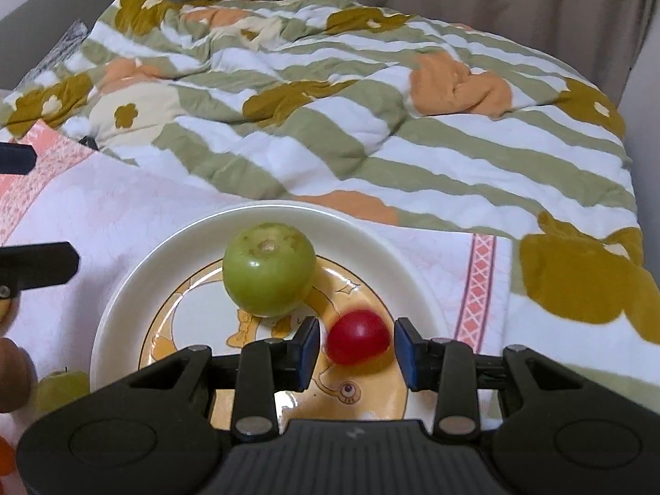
The green apple vs the small red fruit located at x=359, y=343: smaller in real life is the small red fruit.
For the green apple to get to the cream plate located at x=121, y=294, it must be dragged across the image to the left.
If the cream plate located at x=121, y=294 were picked up and set down at the small red fruit located at x=359, y=343, it would have traveled across the image to the right.
